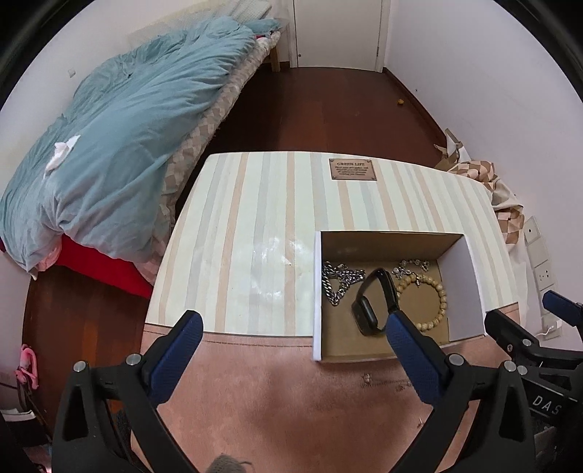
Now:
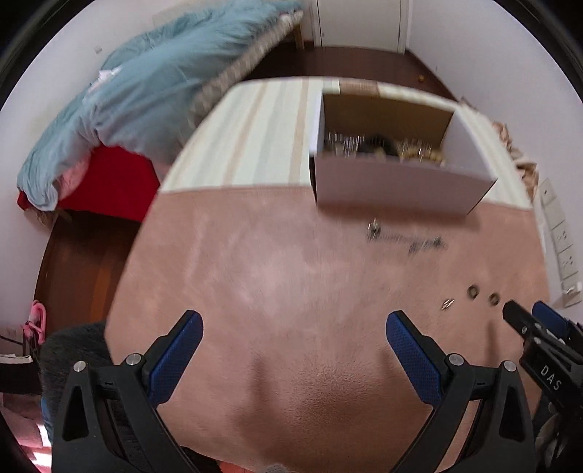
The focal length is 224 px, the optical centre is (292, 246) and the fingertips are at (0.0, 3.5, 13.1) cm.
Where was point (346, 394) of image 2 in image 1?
out of view
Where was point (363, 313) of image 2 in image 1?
[355, 445]
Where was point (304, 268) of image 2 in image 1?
[306, 421]
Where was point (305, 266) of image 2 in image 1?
[307, 417]
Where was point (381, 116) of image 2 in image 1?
[382, 246]
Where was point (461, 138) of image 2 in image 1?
[462, 269]
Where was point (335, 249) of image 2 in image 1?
[333, 401]
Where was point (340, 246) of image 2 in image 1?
[337, 397]
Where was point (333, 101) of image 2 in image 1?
[334, 241]
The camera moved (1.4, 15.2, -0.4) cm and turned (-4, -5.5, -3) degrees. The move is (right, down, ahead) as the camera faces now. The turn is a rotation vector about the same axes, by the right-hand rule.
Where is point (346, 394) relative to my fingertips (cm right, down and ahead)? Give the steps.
Match in image 1: out of view, so can't triangulate
Depth ≈ 15.2 cm
Right of the camera ≈ 4.4 cm
Down from the camera ≈ 12.2 cm
Offset = (right, down, depth) - fingertips = (4.4, 12.2, 15.2) - (0.0, 3.5, 13.1) = (4.4, 8.7, 2.1) cm
Between the fingers? no
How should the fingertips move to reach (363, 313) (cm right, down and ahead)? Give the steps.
Match in image 1: (355, 445)
Lens distortion: too large to triangulate
Depth ≈ 17.9 cm
Right of the camera ≈ 6.0 cm
Down from the camera ≈ 5.7 cm
Offset = (right, down, depth) - fingertips = (6.0, 5.7, 17.9) - (0.0, 3.5, 13.1) = (6.0, 2.2, 4.8) cm
Between the fingers? no
